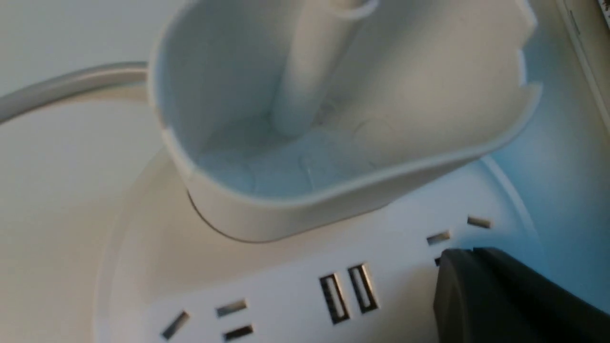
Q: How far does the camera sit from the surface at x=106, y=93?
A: 140 mm
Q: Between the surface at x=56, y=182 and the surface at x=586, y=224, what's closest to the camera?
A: the surface at x=56, y=182
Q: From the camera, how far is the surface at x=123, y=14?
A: 145 mm
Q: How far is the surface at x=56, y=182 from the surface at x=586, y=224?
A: 182 mm
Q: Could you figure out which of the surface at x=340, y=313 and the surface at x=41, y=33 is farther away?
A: the surface at x=41, y=33
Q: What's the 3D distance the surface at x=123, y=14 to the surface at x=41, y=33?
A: 26 mm
